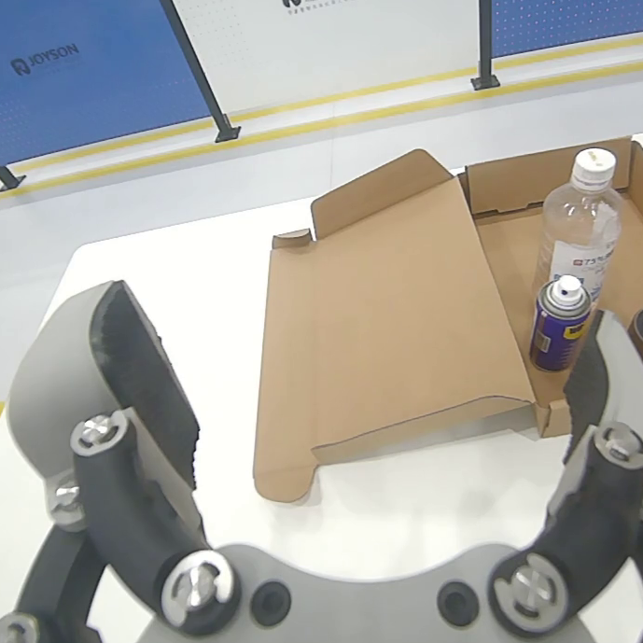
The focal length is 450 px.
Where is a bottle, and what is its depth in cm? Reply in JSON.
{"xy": [581, 212], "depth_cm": 36.8}
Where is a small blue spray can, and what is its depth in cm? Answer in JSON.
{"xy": [565, 304], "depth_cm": 36.6}
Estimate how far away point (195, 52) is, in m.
2.293
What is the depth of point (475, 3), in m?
2.163
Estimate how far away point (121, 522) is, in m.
0.071
